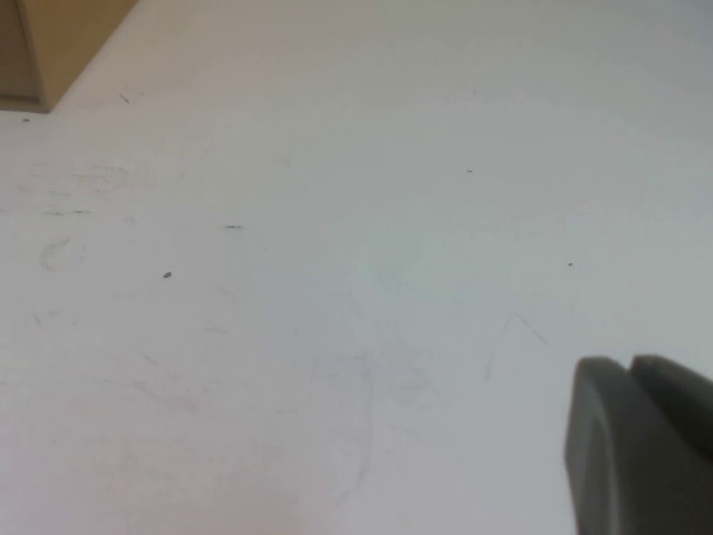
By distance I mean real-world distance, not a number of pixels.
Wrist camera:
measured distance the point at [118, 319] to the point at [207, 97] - 20.7 cm
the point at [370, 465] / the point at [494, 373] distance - 6.9 cm
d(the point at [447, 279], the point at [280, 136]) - 15.7 cm
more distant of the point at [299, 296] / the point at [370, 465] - The point at [299, 296]
